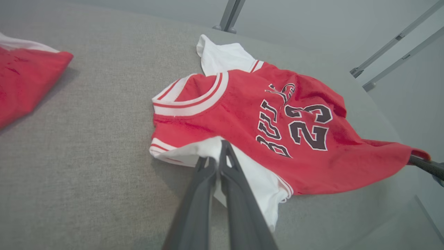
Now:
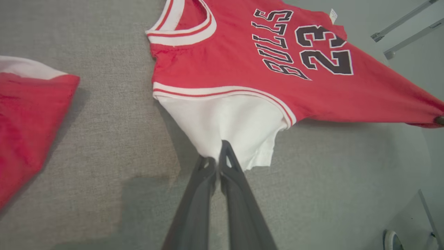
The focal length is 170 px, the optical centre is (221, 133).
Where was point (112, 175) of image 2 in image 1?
[82, 125]
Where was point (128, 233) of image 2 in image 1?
[83, 168]
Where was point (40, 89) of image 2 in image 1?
[44, 58]
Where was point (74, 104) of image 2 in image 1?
[66, 77]
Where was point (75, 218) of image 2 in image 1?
[44, 149]
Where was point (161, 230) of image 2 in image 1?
[113, 172]
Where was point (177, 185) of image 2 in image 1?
[134, 140]
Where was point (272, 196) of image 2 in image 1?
hidden
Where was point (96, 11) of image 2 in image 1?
[97, 29]
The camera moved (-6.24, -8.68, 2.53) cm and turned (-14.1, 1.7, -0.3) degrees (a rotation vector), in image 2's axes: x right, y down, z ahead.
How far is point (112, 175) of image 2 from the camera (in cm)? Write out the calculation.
In image 1: (82, 125)
Lens distortion: small
Corrected for the turn = (82, 125) rotated by (14.1, -1.7, 0.3) degrees = (67, 80)
Parallax in y = 80 - 175 = -95 px
Pixels from centre = 80 - 133 = -53 px
Depth = (focal length · move down - pixels from centre · move ahead) / parallax = (170 · (-8.68) - (-53) · 2.53) / (-95) = (-1475.6 - (-134.09)) / (-95) = -1341.51 / (-95) = 14.1 cm
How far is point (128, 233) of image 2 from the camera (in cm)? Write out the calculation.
In image 1: (83, 168)
Lens distortion: small
Corrected for the turn = (83, 168) rotated by (14.1, -1.7, 0.3) degrees = (77, 125)
Parallax in y = 125 - 233 = -108 px
Pixels from centre = 125 - 133 = -8 px
Depth = (focal length · move down - pixels from centre · move ahead) / parallax = (170 · (-8.68) - (-8) · 2.53) / (-108) = (-1475.6 - (-20.24)) / (-108) = -1455.36 / (-108) = 13.5 cm
